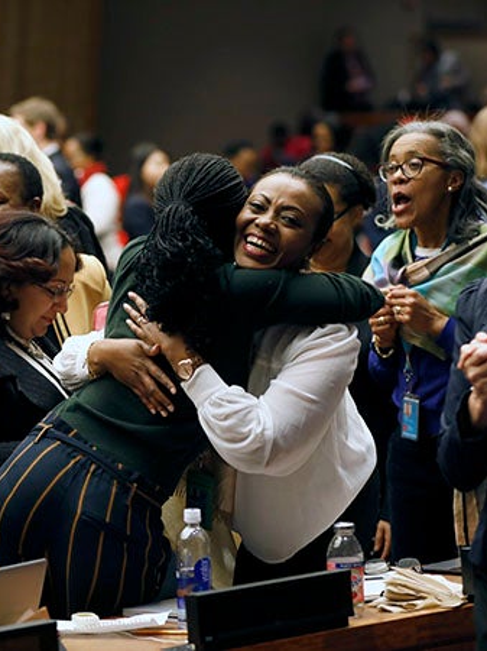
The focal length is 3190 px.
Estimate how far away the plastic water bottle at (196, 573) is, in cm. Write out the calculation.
Edge pixels: (186, 508), (184, 623)
Real span ≈ 23.4 cm
Apparent span = √((186 - 184)² + (623 - 508)²) = 115 px
Depth = focal length · real span / apparent span = 3190 · 23.4 / 115 = 649.1 cm
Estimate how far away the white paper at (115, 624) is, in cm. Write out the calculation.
Edge pixels: (56, 625), (166, 622)
Real span ≈ 21.1 cm
Apparent span = √((166 - 56)² + (625 - 622)²) = 110 px
Depth = focal length · real span / apparent span = 3190 · 21.1 / 110 = 611.9 cm
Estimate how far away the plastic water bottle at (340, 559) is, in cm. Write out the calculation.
Edge pixels: (354, 524), (354, 610)
Real span ≈ 17.9 cm
Apparent span = 610 - 524 = 86 px
Depth = focal length · real span / apparent span = 3190 · 17.9 / 86 = 664.0 cm
